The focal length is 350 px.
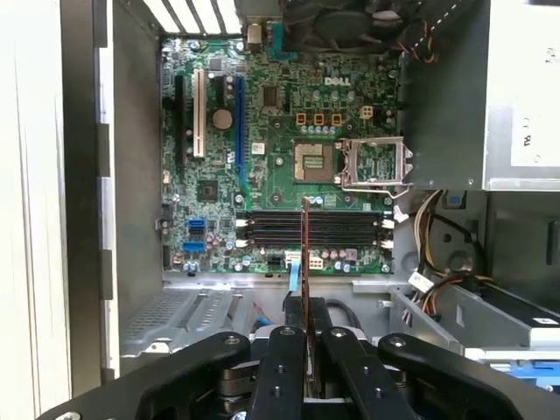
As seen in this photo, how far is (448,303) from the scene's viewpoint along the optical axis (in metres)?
0.339

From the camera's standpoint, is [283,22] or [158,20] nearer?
[283,22]

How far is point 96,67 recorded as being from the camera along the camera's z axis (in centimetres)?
20.2

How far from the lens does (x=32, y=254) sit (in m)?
0.381

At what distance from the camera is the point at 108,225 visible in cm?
21.2

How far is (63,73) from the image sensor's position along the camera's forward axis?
19.9cm

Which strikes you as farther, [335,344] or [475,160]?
[475,160]

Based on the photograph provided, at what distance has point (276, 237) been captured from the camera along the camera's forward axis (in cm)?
36.1

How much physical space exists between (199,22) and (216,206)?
17.7 centimetres

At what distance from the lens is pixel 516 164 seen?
22.2 centimetres

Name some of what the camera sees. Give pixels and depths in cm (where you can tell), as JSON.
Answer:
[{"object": "socket", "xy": [313, 163], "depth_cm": 36.0}, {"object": "ram", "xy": [305, 244]}]

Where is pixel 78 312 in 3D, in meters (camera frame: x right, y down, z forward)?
(-0.124, 0.060, 0.209)

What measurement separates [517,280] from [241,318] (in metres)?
0.254

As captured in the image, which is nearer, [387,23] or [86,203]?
[86,203]

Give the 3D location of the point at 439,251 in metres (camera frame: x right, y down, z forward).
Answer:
(0.175, 0.041, 0.380)

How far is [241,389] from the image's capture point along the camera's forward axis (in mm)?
106

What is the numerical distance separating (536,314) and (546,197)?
0.097m

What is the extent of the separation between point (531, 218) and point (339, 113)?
0.664 feet
